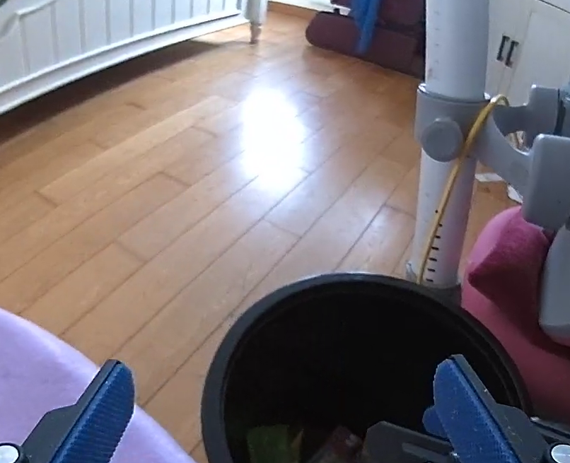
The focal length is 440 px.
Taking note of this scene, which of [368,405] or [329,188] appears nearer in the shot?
[368,405]

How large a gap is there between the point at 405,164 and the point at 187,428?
116.4 cm

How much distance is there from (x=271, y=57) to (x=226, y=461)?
2.287 meters

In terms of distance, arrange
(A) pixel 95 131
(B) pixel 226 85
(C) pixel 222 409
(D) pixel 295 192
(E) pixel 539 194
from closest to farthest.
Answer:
(C) pixel 222 409, (E) pixel 539 194, (D) pixel 295 192, (A) pixel 95 131, (B) pixel 226 85

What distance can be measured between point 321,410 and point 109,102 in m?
1.576

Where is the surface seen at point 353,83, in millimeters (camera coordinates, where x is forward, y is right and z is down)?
(2077, 343, -738)

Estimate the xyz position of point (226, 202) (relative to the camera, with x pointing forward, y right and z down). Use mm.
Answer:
(1209, -162, -81)

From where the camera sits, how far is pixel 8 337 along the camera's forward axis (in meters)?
0.189

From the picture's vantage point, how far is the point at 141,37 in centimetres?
173.4

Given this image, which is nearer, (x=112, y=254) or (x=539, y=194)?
(x=539, y=194)

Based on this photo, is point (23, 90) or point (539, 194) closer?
point (539, 194)

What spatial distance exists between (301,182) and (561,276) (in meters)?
0.974

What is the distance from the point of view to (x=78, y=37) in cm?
143.6

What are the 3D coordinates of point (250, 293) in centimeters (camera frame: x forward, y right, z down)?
(96.3, -7.6, 13.8)

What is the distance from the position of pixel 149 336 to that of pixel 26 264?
1.315ft

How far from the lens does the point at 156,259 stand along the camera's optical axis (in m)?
1.009

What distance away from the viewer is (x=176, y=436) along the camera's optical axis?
2.235ft

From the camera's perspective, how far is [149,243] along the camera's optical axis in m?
1.049

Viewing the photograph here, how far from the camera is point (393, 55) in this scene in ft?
7.528

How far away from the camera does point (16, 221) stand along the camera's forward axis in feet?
3.461

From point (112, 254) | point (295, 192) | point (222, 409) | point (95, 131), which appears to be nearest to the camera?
point (222, 409)

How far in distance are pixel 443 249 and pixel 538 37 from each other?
5.521 ft

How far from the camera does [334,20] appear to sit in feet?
7.790
